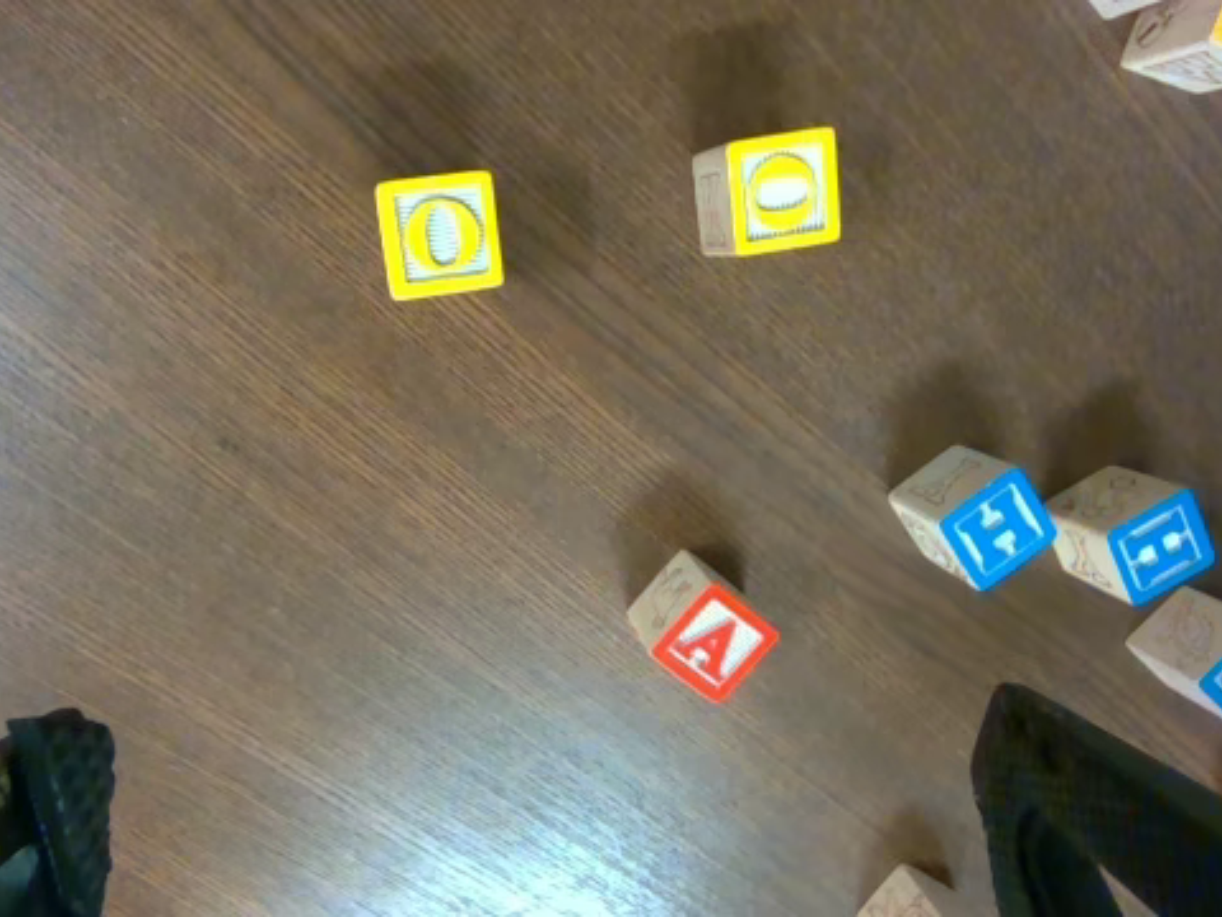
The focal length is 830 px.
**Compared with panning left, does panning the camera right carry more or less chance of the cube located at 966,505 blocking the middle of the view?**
more

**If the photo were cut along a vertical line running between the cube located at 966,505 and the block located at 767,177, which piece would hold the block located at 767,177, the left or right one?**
left

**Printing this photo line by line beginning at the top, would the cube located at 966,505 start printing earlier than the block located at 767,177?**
no

